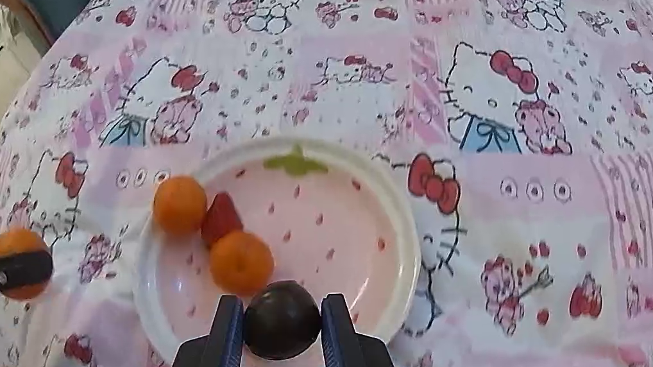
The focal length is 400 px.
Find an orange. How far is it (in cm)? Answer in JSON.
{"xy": [242, 265], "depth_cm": 25.3}
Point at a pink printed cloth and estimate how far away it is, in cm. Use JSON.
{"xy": [594, 152], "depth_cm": 24.4}
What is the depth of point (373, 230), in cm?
27.6
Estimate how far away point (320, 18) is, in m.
0.41
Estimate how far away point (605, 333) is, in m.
0.18
